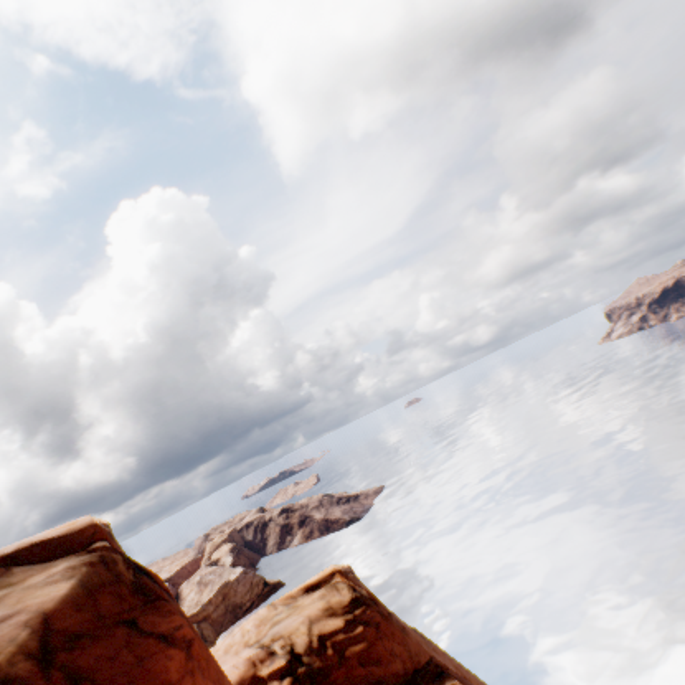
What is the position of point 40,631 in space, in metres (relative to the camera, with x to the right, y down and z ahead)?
(-4.89, 4.70, 7.54)

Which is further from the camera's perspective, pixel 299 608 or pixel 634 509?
pixel 634 509

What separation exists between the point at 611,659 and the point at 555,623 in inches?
316

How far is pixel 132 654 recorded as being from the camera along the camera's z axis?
7988 millimetres

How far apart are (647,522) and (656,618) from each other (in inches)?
737

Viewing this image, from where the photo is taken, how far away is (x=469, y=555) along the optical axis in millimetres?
72236

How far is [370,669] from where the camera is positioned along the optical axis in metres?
21.7

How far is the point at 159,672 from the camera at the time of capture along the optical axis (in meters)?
7.85

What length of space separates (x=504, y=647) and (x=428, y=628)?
11.7m

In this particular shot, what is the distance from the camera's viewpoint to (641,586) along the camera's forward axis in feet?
159

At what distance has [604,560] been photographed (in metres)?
55.7

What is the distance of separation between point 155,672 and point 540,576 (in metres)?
59.9

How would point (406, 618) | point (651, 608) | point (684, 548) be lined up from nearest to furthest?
point (651, 608) < point (684, 548) < point (406, 618)

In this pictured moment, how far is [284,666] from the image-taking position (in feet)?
67.3

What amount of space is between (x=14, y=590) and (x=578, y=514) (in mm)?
74126

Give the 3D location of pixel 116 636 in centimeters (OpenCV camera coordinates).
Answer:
(-394, 515, 821)

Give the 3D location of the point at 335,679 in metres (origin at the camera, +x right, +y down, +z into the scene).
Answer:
(-0.32, 14.52, 20.75)

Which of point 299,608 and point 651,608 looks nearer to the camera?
point 299,608

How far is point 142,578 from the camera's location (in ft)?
32.8

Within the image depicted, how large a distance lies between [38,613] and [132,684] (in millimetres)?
2060

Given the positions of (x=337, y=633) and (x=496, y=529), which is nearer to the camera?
(x=337, y=633)

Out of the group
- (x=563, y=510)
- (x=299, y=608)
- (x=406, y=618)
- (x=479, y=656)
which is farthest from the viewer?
(x=563, y=510)

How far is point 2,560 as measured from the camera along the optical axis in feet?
31.0
